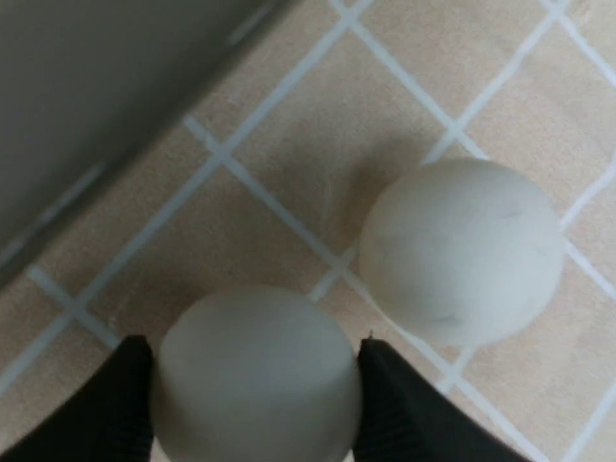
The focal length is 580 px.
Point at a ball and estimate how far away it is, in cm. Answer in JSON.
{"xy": [462, 242], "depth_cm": 11.0}
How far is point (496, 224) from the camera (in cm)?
11.0
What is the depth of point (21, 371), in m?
0.124
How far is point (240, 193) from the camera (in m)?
0.138
